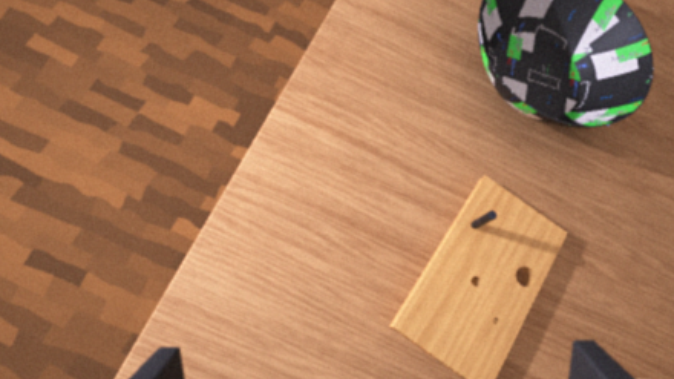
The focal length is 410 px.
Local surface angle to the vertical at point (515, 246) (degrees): 90
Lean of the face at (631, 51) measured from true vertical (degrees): 29
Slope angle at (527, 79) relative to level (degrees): 0
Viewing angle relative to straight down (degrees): 19
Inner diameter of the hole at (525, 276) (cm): 2.2
